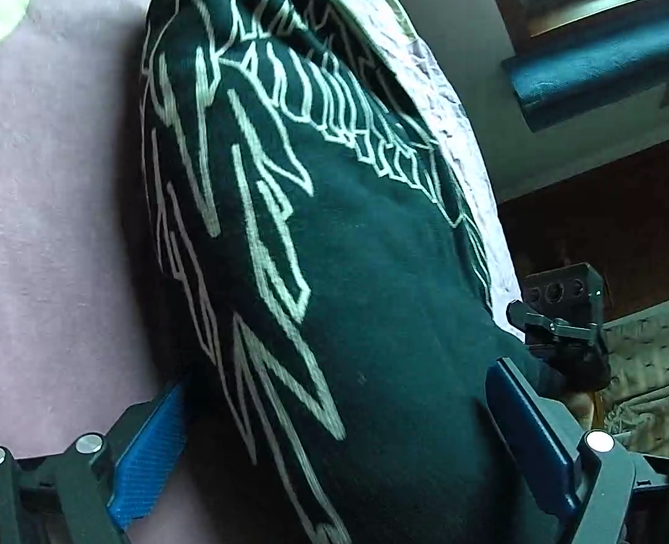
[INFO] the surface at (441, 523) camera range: 0.077 m.
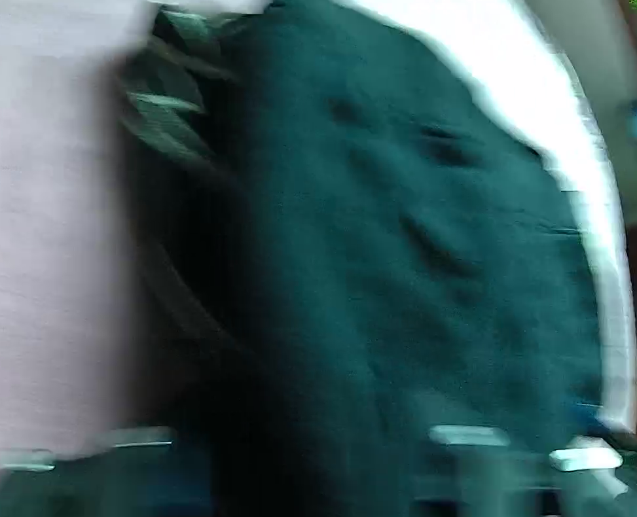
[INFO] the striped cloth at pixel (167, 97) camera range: 0.099 m.
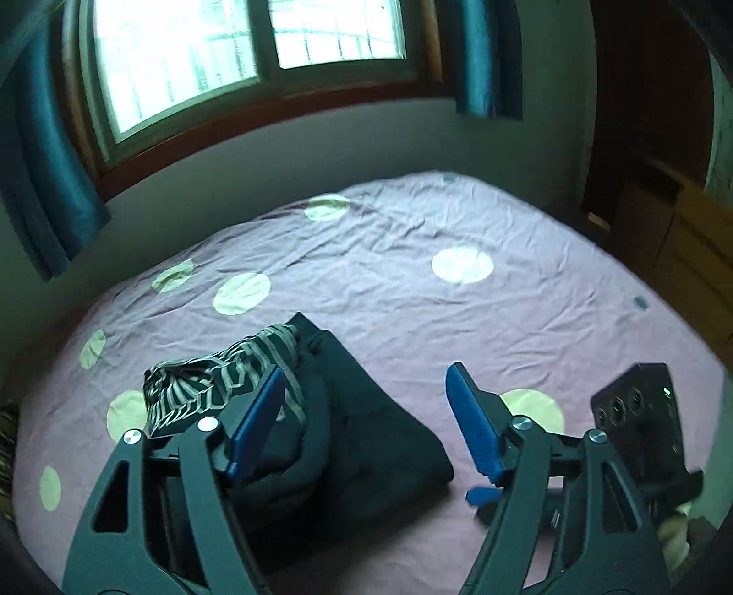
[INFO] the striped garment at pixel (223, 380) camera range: 0.263 m.
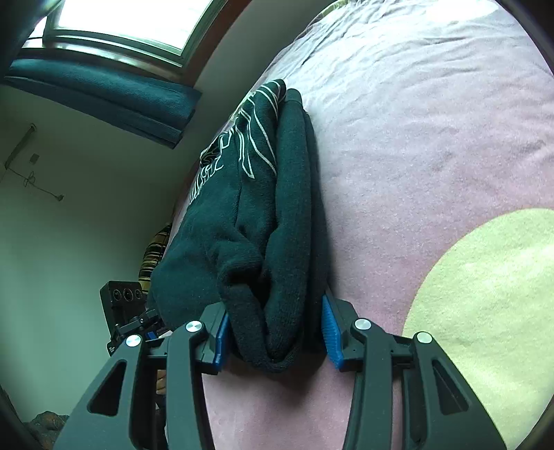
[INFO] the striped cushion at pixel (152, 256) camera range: 0.884 m.
